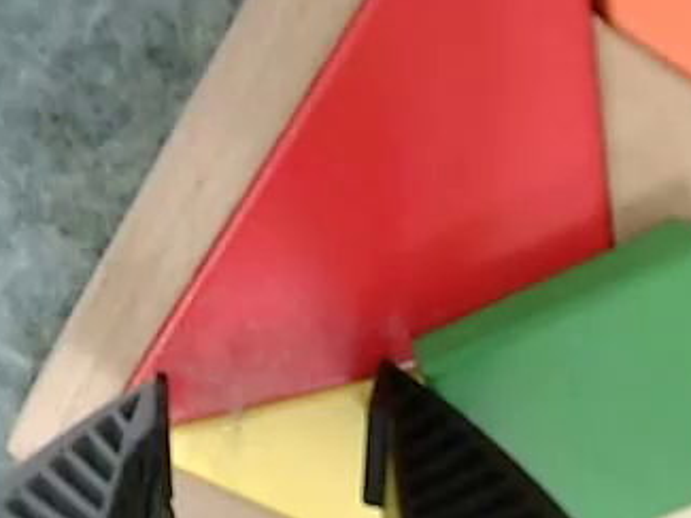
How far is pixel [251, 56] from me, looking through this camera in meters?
0.101
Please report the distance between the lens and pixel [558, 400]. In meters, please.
0.118
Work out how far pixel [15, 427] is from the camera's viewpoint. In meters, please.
0.121
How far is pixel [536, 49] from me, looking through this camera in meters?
0.101
